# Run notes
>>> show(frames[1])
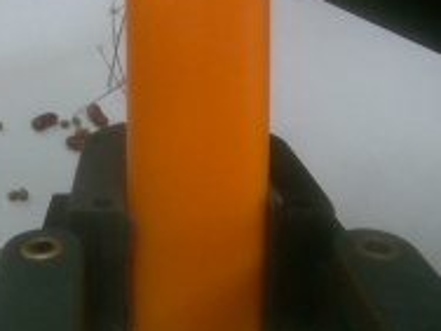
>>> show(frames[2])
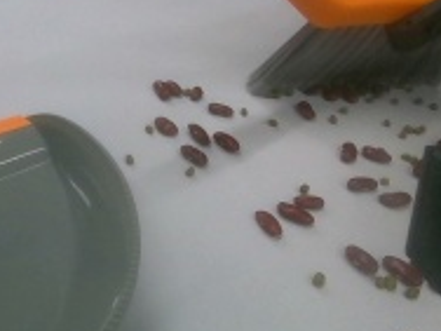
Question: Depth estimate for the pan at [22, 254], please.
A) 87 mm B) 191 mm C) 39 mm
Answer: B

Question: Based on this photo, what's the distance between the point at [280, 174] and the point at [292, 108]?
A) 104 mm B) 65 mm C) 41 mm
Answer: B

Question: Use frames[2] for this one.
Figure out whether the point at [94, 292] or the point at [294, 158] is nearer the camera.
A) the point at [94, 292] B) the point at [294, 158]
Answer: A

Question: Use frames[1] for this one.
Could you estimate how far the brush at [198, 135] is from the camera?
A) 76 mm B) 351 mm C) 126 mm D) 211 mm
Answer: A

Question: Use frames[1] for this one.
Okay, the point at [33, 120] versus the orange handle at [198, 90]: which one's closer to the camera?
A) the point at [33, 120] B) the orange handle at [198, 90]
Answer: B

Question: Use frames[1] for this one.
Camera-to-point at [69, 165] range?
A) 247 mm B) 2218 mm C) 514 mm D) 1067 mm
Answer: A

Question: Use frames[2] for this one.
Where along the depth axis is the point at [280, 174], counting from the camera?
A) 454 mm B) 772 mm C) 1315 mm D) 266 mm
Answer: D

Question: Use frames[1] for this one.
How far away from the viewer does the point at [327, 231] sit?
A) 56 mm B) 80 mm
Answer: B

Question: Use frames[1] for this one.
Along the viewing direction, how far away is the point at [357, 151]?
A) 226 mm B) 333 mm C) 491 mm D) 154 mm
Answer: B

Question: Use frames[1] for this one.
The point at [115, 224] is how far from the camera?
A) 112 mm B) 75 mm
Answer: B

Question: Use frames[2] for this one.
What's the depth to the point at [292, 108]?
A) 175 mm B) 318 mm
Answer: B

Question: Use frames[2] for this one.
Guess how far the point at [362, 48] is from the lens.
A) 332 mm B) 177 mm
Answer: A

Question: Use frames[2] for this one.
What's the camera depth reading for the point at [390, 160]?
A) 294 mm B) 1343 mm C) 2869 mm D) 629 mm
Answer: A

